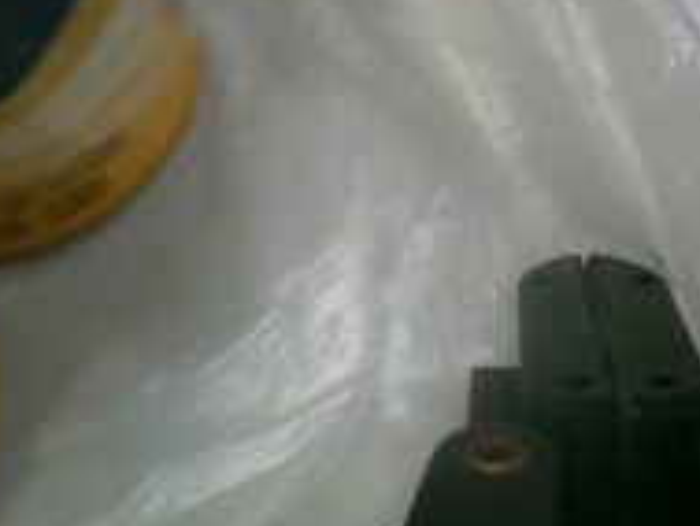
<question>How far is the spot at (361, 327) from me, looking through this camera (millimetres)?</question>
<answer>roughly 114 mm</answer>
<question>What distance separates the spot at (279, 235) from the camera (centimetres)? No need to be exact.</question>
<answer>roughly 13 cm</answer>
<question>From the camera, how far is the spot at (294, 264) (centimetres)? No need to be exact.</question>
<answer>roughly 12 cm</answer>
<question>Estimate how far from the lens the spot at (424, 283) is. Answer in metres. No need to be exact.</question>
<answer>roughly 0.10 m</answer>
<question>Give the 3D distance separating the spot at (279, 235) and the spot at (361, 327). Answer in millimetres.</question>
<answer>roughly 22 mm</answer>
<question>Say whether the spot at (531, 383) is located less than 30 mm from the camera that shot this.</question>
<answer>no</answer>
